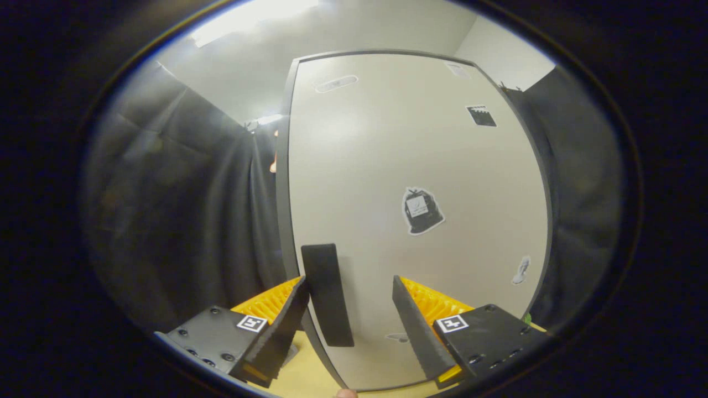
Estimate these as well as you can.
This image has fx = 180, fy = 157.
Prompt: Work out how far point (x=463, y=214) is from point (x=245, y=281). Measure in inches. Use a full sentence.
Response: A string stretched from point (x=463, y=214) to point (x=245, y=281) would measure 33 inches.

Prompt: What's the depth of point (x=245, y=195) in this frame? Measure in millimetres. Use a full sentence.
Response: The distance from the camera to point (x=245, y=195) is 726 millimetres.

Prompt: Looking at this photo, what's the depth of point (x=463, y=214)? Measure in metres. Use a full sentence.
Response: Point (x=463, y=214) lies at roughly 0.17 metres from the camera.

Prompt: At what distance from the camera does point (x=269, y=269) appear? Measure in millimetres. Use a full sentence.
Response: Point (x=269, y=269) lies at roughly 722 millimetres from the camera.

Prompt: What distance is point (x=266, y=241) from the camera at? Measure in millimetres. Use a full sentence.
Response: The z-distance from the camera to point (x=266, y=241) is 732 millimetres.

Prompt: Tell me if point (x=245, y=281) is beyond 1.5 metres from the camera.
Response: no

